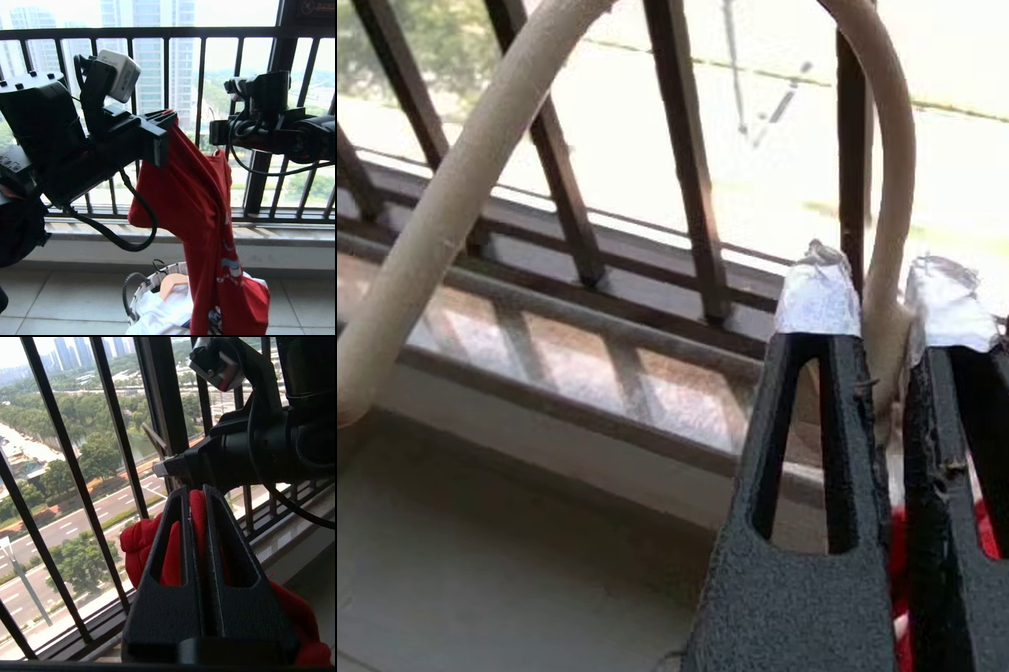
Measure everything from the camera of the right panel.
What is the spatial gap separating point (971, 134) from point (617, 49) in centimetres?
27.3

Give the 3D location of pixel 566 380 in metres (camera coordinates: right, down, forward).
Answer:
(-0.097, 0.041, 0.859)

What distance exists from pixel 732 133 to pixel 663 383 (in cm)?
26.1

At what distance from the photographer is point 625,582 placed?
103.3 cm

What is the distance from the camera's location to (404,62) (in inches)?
29.82

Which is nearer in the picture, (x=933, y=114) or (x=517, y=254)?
(x=933, y=114)

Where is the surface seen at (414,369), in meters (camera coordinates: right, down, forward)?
(-0.274, 0.035, 1.011)

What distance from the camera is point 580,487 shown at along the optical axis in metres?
1.077

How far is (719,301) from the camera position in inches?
30.92

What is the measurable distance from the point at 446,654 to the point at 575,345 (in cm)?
39.3

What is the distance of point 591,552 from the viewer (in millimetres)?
1065

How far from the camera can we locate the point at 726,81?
25.07 inches

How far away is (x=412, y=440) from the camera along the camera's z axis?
1.203 meters

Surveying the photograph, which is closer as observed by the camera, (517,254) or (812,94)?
(812,94)

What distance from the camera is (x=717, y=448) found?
0.787 metres

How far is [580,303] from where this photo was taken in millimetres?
864

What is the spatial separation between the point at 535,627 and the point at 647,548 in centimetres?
14.6

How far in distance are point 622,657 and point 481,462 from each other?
1.050 feet

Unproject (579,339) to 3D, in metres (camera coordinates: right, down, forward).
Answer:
(-0.087, 0.002, 0.886)

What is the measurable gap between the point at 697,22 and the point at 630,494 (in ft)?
1.874
